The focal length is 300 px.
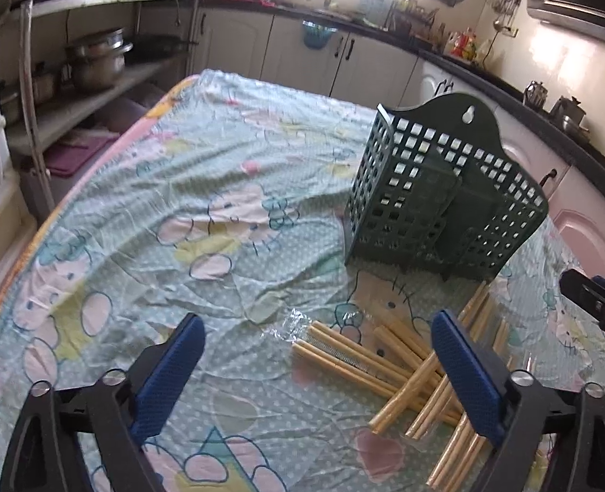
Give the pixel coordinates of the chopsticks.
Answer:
(353, 359)

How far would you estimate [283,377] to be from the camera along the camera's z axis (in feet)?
0.575

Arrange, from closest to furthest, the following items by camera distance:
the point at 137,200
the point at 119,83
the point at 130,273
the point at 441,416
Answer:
the point at 441,416, the point at 130,273, the point at 137,200, the point at 119,83

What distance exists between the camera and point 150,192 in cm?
26.0

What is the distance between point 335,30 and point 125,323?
1.555m

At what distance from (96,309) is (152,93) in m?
1.295

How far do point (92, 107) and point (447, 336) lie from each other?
1.026 meters

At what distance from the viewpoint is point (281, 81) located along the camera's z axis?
147.4 centimetres

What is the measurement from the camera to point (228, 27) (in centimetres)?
123.1

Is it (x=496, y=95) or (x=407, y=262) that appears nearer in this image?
(x=407, y=262)

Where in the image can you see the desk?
[131, 202]

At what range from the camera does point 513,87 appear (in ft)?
3.167

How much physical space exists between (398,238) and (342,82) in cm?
152.9

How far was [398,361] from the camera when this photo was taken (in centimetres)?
20.1

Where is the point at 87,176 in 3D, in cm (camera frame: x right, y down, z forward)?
(-23.4, -7.4, 25.6)

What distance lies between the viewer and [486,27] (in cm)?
135.8

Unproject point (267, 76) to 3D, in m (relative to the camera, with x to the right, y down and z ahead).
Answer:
(-0.203, -0.936, 1.452)

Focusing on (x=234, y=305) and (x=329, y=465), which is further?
(x=234, y=305)

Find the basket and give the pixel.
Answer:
[440, 207]

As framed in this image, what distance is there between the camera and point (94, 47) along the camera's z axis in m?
0.608
